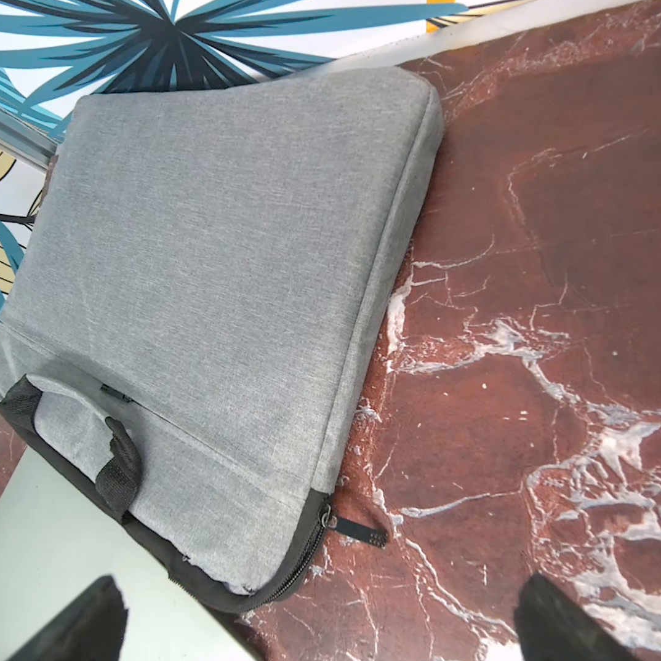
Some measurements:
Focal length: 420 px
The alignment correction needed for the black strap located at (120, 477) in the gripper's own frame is 131 mm left and 96 mm down.
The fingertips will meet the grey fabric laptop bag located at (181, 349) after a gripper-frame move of 97 mm left, 34 mm down and 198 mm forward.
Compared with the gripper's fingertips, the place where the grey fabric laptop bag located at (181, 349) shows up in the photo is higher.
